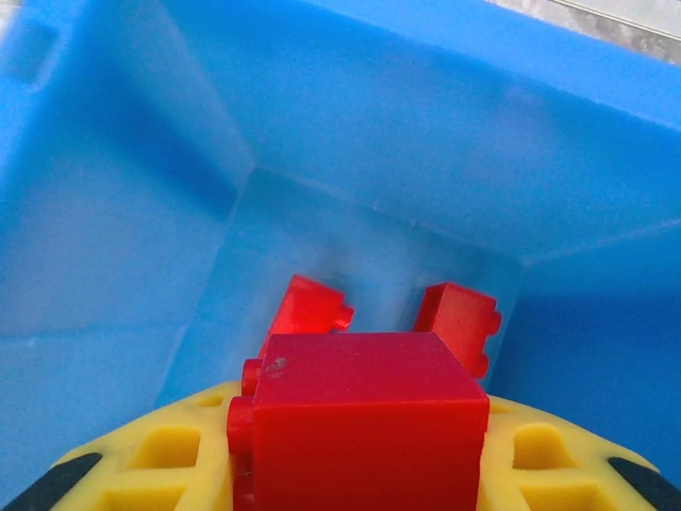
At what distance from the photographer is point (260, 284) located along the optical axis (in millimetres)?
171

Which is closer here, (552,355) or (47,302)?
(47,302)

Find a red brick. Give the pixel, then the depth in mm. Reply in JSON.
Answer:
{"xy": [367, 410], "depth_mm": 61}

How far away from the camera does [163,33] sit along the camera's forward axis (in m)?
0.092

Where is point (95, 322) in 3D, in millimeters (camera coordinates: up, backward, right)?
(-17, -107, -65)

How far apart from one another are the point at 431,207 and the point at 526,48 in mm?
79

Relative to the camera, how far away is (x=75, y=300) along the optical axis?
0.317ft

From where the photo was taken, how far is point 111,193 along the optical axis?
0.313ft

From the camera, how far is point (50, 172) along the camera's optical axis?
0.252ft

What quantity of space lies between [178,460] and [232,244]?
0.367 feet

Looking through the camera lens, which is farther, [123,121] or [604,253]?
[604,253]

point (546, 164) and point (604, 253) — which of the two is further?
point (604, 253)

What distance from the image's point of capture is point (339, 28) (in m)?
0.077

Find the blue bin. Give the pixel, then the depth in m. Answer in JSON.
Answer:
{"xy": [405, 96], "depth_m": 0.090}

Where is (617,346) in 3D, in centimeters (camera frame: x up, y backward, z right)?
(-2.5, -11.5, 7.6)

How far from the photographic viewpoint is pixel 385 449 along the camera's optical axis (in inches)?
2.43

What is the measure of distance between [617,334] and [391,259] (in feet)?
0.272

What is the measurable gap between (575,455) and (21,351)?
0.105 m

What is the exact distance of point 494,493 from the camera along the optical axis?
5.5 centimetres
